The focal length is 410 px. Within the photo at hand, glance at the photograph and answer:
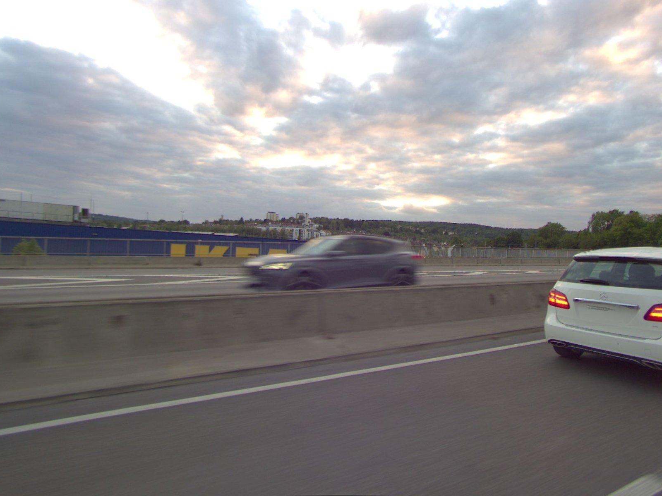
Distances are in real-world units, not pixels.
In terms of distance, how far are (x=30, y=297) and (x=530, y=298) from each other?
35.2 ft

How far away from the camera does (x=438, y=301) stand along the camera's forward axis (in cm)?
721

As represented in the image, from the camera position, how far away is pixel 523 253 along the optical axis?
39.5 m

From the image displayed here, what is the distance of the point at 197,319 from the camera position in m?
5.15

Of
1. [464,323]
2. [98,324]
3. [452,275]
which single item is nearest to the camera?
[98,324]

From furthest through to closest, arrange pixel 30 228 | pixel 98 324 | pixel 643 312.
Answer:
1. pixel 30 228
2. pixel 98 324
3. pixel 643 312

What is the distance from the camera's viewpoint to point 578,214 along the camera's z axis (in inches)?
167

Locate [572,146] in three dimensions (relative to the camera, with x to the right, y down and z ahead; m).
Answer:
(2.53, -1.02, 4.18)

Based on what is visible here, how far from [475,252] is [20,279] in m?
32.4

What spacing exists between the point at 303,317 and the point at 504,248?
36425 millimetres

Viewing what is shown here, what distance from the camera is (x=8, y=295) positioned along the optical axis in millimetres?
10428

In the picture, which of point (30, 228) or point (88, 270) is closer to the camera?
point (88, 270)

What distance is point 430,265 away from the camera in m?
10.4

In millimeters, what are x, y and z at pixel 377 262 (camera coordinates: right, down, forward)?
(1085, 328, 9520)

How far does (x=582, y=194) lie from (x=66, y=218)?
67.5 m

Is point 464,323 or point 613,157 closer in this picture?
point 613,157

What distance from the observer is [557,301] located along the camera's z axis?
4.29 metres

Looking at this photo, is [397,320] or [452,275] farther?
[452,275]

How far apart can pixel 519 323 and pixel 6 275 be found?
1946 cm

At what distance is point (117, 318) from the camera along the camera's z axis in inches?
187

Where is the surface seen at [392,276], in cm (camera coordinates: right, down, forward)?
(149, 67, 975)

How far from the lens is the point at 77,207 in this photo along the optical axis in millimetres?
59225

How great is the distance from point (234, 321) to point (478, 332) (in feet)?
13.4
